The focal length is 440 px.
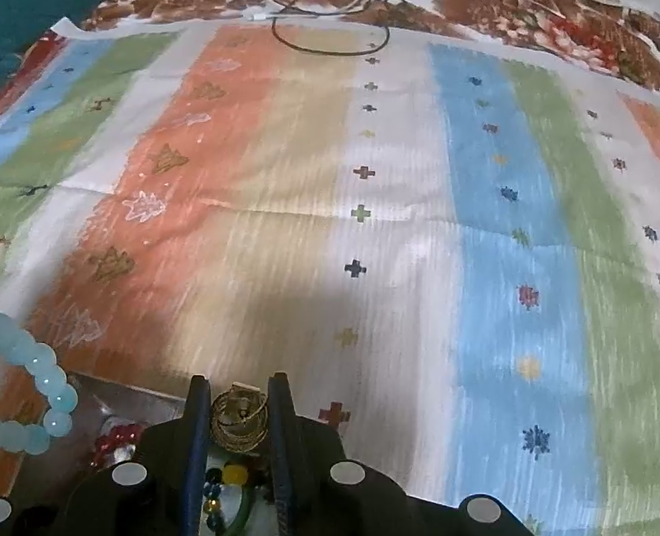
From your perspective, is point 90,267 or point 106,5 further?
point 106,5

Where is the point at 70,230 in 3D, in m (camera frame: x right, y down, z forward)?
(-0.224, -0.035, 0.338)

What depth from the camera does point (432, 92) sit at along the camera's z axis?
50.0 cm

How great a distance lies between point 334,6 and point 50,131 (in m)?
0.501

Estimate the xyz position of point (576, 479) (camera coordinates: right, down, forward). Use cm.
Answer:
(16.9, 13.2, 23.3)

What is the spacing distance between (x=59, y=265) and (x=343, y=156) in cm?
27.4

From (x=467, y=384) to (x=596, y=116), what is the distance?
479 mm

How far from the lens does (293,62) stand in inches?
20.86

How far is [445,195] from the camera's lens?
0.383 meters

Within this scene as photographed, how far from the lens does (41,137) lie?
0.434 meters

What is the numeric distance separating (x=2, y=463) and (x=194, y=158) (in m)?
0.316

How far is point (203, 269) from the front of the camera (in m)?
0.323

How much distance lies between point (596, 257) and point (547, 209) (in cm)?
6.5

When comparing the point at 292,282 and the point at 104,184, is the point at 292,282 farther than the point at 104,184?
No

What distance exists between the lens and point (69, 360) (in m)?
0.258

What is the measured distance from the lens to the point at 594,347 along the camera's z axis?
29.8 cm

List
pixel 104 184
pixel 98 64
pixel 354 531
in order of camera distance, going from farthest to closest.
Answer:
pixel 98 64, pixel 104 184, pixel 354 531

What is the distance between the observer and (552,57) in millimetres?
623

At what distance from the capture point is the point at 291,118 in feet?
1.480

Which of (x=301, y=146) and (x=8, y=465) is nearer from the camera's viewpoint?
(x=8, y=465)

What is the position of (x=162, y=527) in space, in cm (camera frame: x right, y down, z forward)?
(-2.7, 4.5, 6.3)

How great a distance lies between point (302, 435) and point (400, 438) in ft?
0.581

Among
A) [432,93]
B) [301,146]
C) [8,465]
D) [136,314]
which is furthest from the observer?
[432,93]
